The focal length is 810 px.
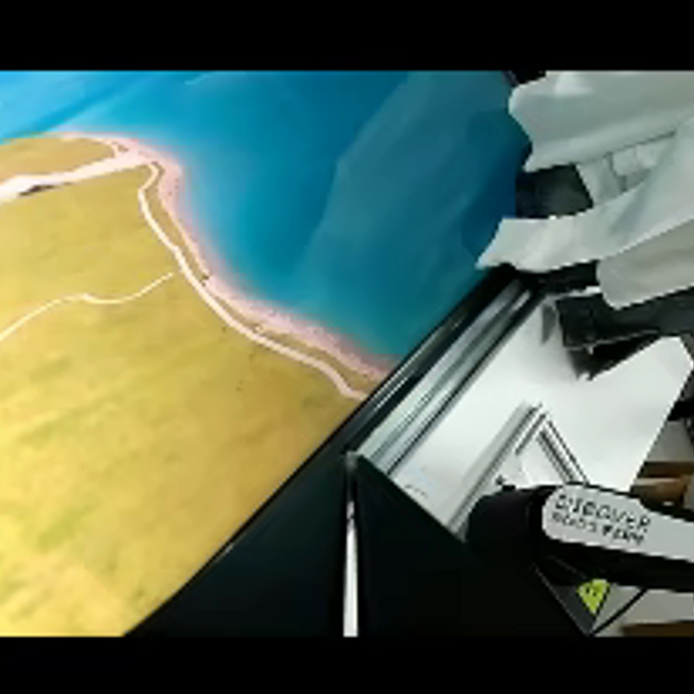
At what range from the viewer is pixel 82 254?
0.603 metres

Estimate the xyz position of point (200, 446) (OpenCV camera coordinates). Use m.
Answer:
(-0.115, 0.078, 0.631)

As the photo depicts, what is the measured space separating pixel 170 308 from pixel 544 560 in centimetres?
36.7

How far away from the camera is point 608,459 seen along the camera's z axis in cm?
101.2

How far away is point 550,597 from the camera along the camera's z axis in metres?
0.693

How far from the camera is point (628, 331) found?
0.967 metres

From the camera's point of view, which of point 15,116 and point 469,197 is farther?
point 469,197

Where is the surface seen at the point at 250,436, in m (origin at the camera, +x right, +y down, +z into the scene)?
(-0.079, 0.074, 0.666)

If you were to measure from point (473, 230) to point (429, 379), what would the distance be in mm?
207

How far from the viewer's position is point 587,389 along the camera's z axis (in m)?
1.020

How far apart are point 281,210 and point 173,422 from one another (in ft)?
0.774

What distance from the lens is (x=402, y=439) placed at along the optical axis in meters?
0.782

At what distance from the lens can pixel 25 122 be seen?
0.600m

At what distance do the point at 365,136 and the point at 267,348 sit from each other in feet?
0.922

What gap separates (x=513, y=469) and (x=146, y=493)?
0.421m

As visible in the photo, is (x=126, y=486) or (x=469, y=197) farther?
(x=469, y=197)

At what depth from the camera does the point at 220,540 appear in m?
0.622

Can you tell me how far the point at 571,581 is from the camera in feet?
2.193

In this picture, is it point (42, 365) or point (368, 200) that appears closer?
point (42, 365)

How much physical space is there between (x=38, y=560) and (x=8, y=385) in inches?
4.69

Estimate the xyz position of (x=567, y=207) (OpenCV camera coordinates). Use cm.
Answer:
(26.2, -16.6, 97.3)
